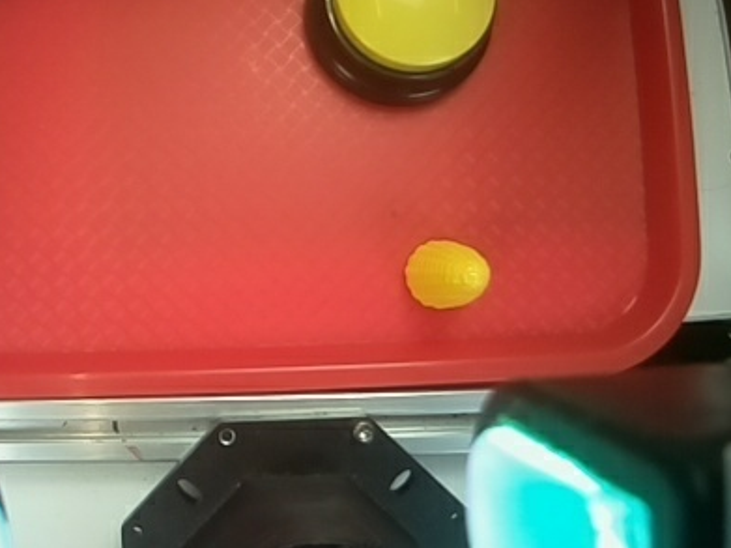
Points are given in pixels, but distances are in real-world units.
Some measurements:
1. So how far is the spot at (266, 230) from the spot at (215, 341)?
2.3 in
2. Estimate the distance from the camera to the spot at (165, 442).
11.2 in
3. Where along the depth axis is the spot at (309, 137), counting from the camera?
11.6 in
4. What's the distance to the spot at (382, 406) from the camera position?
12.0 in
